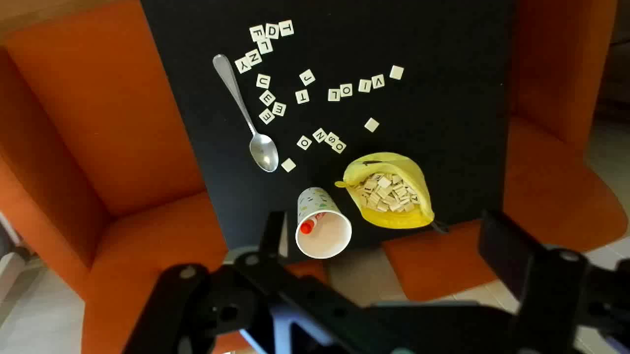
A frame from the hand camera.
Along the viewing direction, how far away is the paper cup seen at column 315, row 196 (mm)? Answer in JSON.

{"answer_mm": 610}

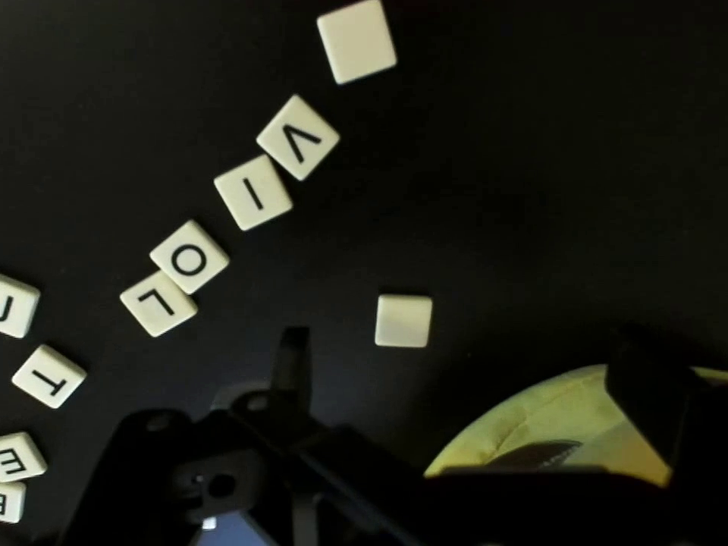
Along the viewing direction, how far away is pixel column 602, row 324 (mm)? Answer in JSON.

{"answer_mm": 206}

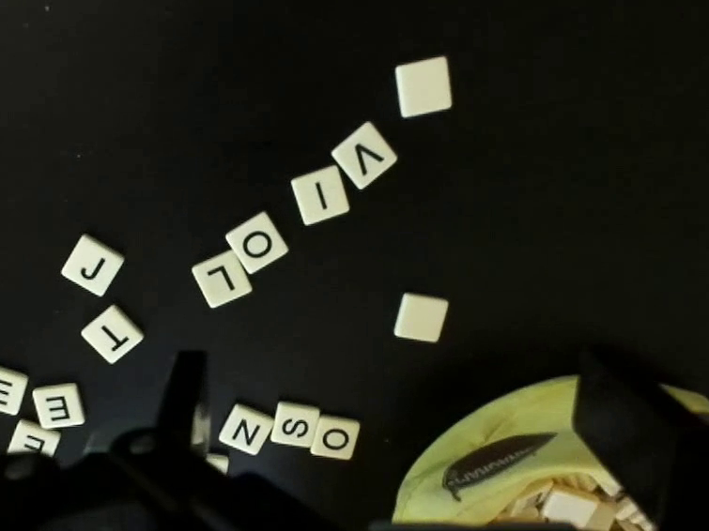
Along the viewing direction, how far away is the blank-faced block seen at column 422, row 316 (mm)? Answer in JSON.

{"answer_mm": 295}

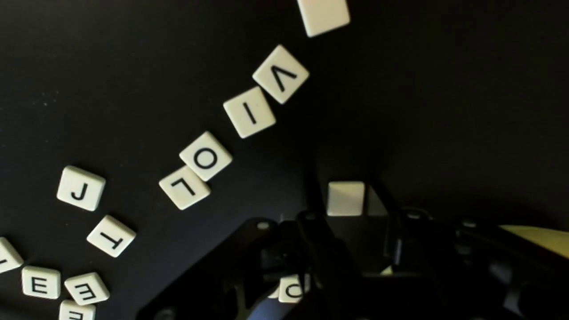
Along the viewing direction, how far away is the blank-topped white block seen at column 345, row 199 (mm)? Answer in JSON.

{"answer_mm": 174}

